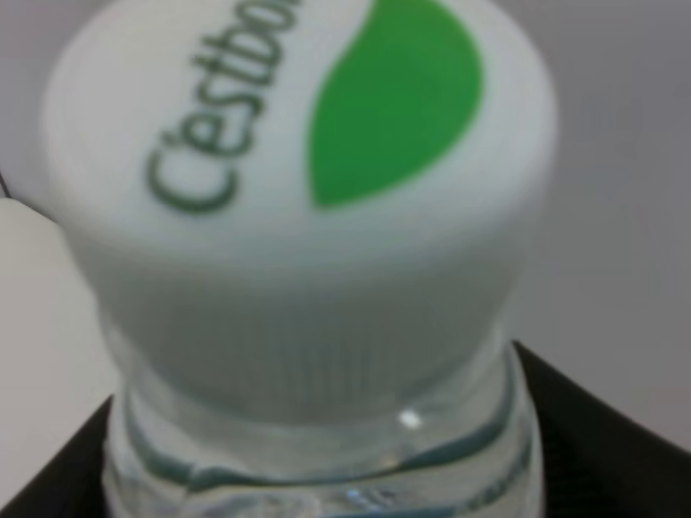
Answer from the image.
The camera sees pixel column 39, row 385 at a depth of 416 mm.
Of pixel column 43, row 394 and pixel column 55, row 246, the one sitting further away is pixel column 55, row 246.
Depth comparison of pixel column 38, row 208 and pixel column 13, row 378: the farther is pixel column 38, row 208.
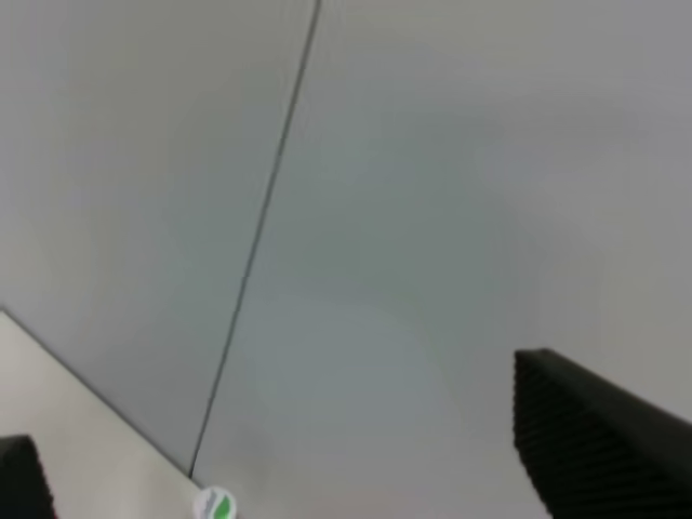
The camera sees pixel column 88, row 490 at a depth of 586 mm.
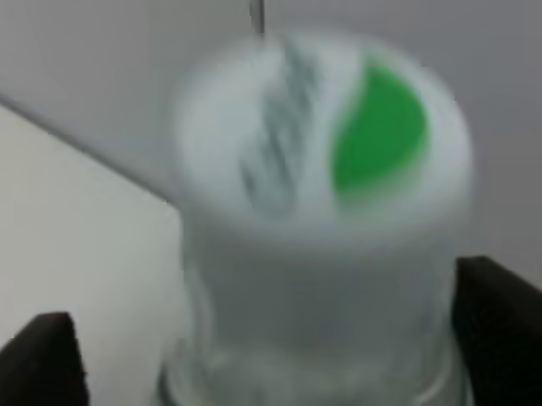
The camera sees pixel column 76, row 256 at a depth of 284 mm.
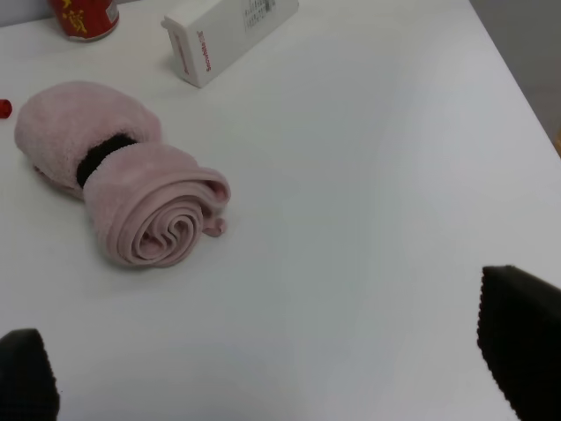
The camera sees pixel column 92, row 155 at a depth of 339 mm.
